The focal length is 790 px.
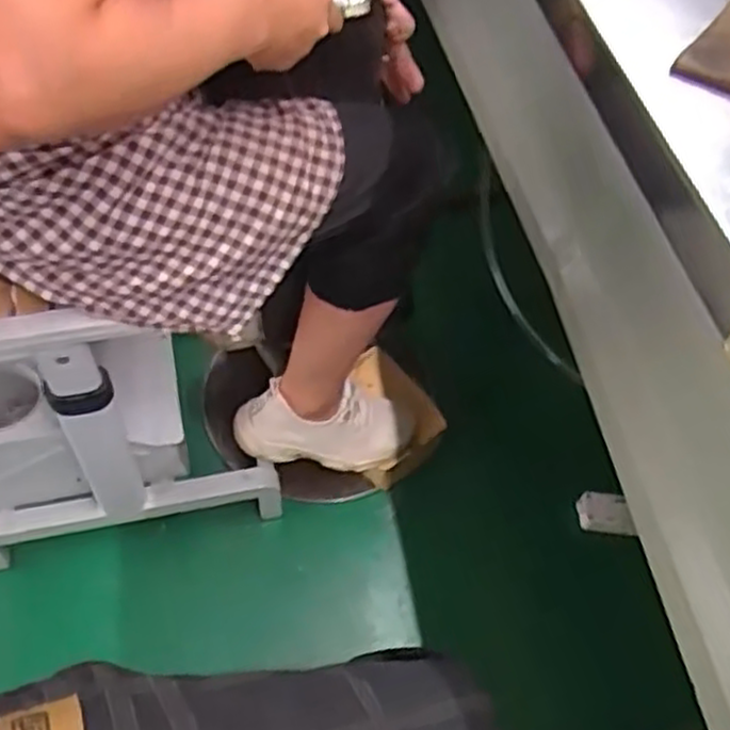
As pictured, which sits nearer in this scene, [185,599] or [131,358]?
[131,358]

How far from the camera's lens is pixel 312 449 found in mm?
1017

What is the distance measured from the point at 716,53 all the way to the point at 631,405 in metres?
0.52

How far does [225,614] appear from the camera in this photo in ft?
3.50

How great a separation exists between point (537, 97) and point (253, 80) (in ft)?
1.70

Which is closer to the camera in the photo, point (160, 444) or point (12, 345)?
point (12, 345)

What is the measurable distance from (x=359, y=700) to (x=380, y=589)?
595 mm

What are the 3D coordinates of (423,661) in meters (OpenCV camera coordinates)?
(0.037, 0.194, 0.540)

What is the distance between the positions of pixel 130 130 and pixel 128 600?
0.70m

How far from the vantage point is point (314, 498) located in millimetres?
1084

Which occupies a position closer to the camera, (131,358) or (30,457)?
(131,358)

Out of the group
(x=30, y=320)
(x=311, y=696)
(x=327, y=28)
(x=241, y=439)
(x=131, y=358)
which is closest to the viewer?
(x=311, y=696)

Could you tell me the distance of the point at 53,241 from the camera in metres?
0.60

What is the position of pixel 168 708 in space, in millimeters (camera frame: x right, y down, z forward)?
(-111, 193, 450)

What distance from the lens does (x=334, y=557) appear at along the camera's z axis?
107.0 cm

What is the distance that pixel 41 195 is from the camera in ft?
1.87

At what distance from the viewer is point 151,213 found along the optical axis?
615 mm

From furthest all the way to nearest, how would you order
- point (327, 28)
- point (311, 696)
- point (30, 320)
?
1. point (30, 320)
2. point (327, 28)
3. point (311, 696)

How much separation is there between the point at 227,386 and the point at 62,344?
0.41 meters

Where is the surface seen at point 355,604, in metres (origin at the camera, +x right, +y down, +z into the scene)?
(-0.015, 0.314, 1.066)

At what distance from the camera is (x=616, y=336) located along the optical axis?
96.3cm

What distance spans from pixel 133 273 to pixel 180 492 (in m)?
0.42

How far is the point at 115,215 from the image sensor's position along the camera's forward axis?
0.60m
